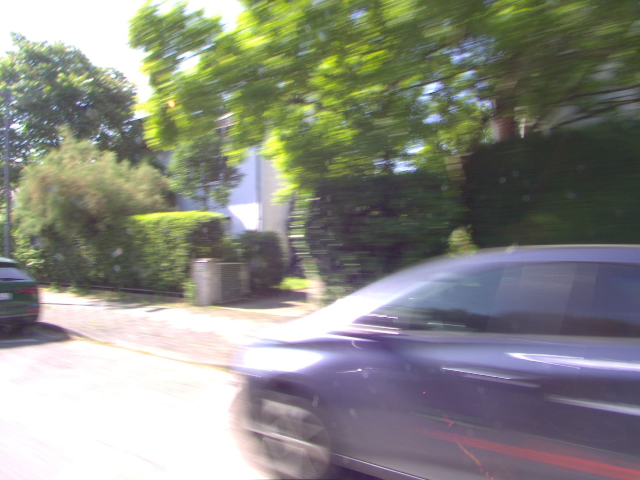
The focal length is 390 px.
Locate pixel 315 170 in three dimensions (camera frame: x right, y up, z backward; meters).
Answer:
(-0.10, 1.26, -7.45)

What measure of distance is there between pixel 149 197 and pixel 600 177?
1356cm

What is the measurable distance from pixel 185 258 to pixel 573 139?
27.1 ft

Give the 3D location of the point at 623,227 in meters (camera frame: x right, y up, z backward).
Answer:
(4.09, 0.16, -5.57)

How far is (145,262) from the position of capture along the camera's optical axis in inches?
418

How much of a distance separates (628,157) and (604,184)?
0.42 m

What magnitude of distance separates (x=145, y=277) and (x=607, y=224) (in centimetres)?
1029

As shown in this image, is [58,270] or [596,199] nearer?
[596,199]

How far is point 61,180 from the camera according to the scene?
35.8 feet

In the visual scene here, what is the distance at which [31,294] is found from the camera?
23.0ft

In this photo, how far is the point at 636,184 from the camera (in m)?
5.58

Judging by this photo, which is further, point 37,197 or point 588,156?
point 37,197

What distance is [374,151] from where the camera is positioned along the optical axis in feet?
21.1

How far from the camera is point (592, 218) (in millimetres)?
5793

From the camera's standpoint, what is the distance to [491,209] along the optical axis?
255 inches

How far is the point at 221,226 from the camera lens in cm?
1057

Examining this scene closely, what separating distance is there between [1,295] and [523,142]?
9.09 metres

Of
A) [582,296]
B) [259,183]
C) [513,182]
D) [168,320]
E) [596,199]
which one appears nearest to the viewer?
[582,296]

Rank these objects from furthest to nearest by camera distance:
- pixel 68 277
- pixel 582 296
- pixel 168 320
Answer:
pixel 68 277, pixel 168 320, pixel 582 296

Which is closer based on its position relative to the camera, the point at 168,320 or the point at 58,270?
the point at 168,320

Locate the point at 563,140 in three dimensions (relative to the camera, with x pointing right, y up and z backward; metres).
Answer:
(3.59, 1.41, -6.08)

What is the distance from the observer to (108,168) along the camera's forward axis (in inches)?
515

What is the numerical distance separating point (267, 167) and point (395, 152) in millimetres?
10847
